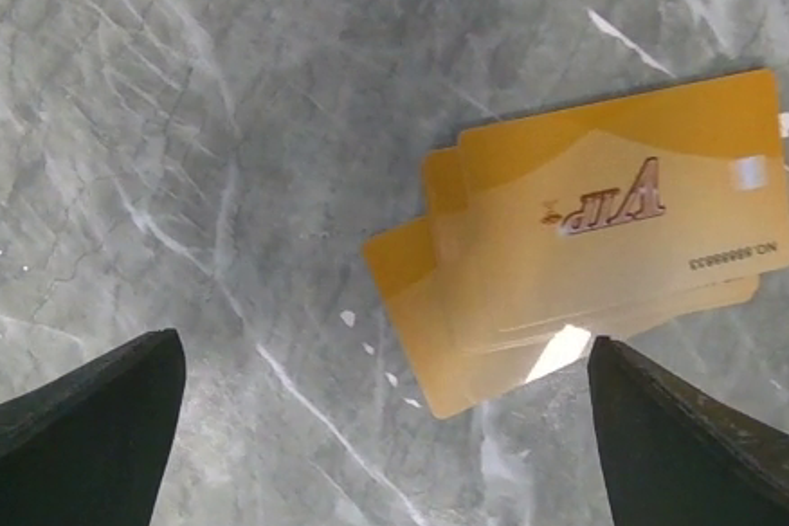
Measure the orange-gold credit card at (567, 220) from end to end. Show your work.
Real span ≈ 9.5 cm
Opposite edges: (438, 248), (785, 175)
Span in pixels = √((785 - 438)² + (248 - 175)²) = 355 px
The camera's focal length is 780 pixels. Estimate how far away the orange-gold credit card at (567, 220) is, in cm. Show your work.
Distance from the camera = focal length · real span / span in pixels = 780 · 9.5 / 355 = 20.9 cm
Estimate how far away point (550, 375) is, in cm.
21.6
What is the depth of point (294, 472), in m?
0.214
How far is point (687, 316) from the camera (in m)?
0.217
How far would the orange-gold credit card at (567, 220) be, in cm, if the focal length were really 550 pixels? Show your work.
Distance from the camera = focal length · real span / span in pixels = 550 · 9.5 / 355 = 14.7 cm
